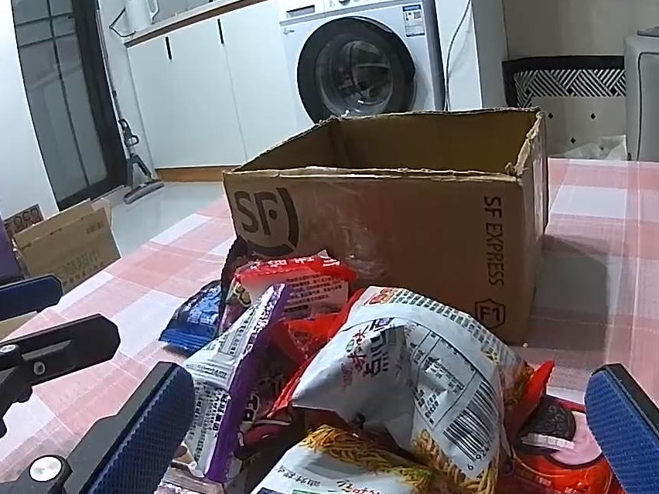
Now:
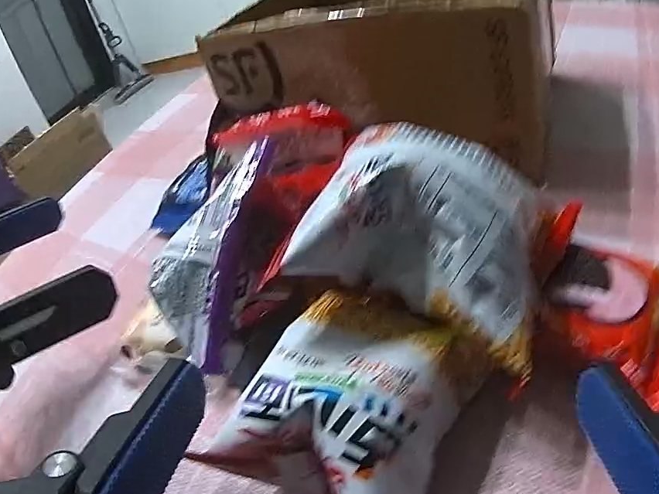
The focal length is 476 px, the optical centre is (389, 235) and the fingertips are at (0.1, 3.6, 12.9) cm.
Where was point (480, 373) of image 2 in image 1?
out of view
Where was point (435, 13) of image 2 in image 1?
[440, 184]
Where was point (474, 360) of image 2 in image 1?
out of view
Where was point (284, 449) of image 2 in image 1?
out of view
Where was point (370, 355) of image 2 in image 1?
[359, 481]
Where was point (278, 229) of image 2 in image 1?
[287, 366]
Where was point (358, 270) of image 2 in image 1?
[355, 410]
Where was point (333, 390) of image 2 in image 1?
out of view
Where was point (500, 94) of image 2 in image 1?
[492, 261]
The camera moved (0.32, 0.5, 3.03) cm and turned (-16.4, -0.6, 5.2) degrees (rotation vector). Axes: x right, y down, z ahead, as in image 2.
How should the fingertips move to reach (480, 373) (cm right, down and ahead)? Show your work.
In image 1: out of view, so can't triangulate
Depth by eye ≈ 17.6 cm
Right of the camera ≈ 3.5 cm
Down from the camera ≈ 5.3 cm
From the fingertips = (right, down, depth) - fingertips = (3.5, 5.3, 17.6) - (0.1, 3.6, 12.9) = (3.4, 1.7, 4.7) cm
Between the fingers? no
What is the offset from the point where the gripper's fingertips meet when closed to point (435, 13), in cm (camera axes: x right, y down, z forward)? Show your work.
In image 1: (440, 184)
Lens distortion: too large to triangulate
Depth by eye ≈ 21.6 cm
Right of the camera ≈ 2.3 cm
Down from the camera ≈ -11.0 cm
From the fingertips = (right, down, depth) - fingertips = (2.3, -11.0, 21.6) - (0.1, 3.6, 12.9) = (2.2, -14.6, 8.7) cm
Between the fingers? no
